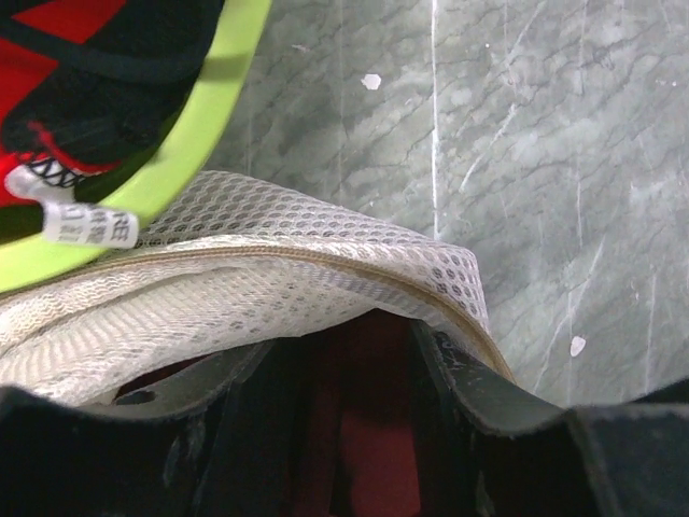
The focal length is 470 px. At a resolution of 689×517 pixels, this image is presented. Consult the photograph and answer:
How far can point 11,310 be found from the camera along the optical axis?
0.375 ft

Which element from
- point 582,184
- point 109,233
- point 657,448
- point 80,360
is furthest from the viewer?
point 582,184

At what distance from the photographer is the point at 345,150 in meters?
0.19

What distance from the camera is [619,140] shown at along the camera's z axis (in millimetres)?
218

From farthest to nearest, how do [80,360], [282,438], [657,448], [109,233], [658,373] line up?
1. [658,373]
2. [282,438]
3. [80,360]
4. [109,233]
5. [657,448]

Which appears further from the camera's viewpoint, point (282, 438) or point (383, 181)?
point (383, 181)

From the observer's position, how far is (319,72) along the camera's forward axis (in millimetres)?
181

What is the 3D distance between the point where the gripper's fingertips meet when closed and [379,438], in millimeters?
44

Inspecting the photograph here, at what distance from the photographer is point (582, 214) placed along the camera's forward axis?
217mm

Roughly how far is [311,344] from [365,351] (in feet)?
0.06

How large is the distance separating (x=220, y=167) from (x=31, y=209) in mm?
89

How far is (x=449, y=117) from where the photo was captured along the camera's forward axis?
0.20 m

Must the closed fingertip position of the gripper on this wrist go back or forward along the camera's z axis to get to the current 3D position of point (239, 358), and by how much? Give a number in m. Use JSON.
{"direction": "back", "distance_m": 0.050}

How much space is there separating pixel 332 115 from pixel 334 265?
84 mm

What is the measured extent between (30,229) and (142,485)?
58 mm

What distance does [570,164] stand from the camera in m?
0.21

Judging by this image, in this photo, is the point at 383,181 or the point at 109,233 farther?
the point at 383,181

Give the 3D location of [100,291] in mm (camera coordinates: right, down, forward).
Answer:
(-59, 8, 115)

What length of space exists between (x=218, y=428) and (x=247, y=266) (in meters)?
0.05

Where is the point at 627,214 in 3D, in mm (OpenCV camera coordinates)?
(142, -22, 224)

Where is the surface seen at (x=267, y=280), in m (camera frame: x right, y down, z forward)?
(-0.019, 0.006, 0.121)

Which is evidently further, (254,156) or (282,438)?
(254,156)

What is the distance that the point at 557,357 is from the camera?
0.22 meters

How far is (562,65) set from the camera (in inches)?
8.12

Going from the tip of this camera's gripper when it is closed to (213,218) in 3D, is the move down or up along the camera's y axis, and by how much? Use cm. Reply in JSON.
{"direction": "up", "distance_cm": 3.1}

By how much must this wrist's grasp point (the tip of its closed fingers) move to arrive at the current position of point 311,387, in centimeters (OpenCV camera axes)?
(-1.5, 2.7, 1.4)

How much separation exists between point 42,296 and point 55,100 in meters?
0.05
